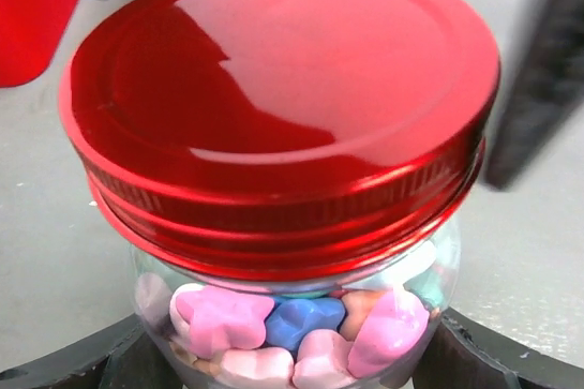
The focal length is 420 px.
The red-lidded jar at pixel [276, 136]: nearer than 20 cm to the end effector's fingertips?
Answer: yes
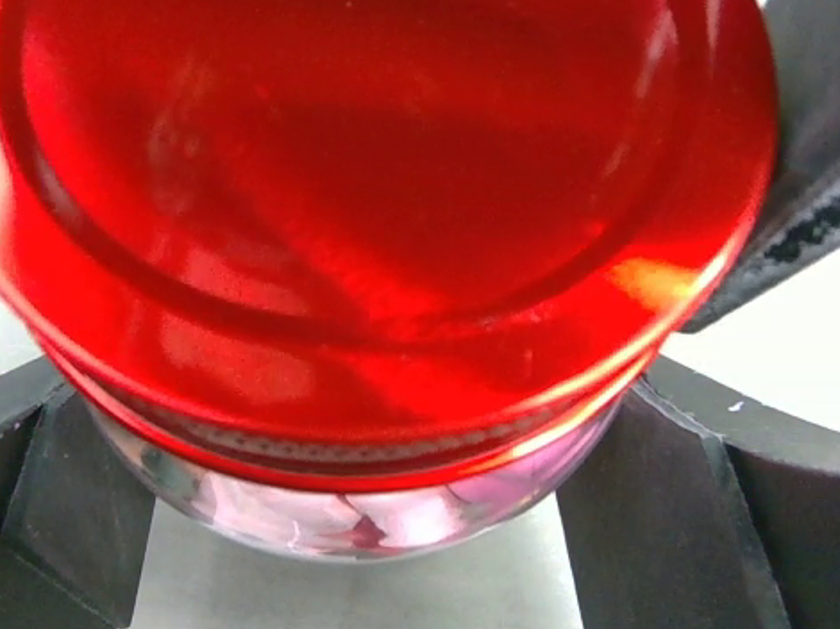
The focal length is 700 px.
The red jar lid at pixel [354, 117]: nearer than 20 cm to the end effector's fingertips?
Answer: yes
